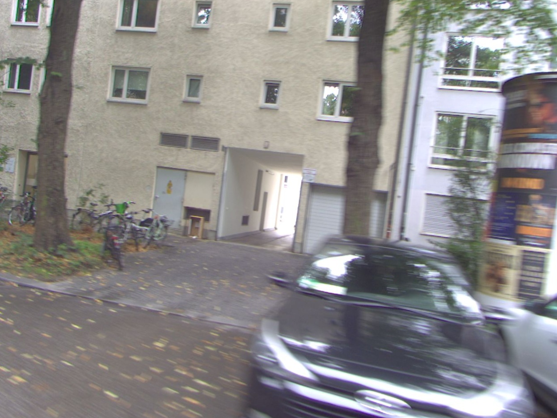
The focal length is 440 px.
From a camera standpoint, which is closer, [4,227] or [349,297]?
[349,297]

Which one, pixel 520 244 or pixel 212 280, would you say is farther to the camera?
pixel 212 280

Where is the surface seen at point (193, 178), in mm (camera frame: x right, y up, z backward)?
(-3298, 1123, -16949)

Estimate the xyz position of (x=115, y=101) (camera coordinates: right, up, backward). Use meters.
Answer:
(-6.56, 4.15, -17.58)

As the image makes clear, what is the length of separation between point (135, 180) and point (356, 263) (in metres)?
14.4

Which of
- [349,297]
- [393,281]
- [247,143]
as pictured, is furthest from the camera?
[247,143]

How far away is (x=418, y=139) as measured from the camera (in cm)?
1534

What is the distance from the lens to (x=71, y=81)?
8.87 meters

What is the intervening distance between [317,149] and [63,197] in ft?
31.1

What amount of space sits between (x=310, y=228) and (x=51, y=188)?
32.1 feet

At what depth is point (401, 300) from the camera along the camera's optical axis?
3.66 metres

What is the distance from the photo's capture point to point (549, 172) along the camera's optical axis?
6879 millimetres

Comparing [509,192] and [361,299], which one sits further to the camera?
[509,192]

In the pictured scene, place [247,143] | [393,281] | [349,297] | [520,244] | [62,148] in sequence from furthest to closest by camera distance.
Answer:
[247,143], [62,148], [520,244], [393,281], [349,297]

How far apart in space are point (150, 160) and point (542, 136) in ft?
45.1

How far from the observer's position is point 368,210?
7359 mm

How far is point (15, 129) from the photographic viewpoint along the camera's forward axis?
1840 cm

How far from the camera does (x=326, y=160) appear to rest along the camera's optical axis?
15.9 meters

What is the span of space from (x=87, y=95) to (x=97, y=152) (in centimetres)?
228

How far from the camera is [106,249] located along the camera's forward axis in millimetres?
9815

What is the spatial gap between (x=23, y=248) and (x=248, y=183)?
486 inches

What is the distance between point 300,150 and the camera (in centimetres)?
1610

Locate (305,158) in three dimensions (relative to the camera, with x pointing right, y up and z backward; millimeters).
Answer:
(960, 1768, -16018)
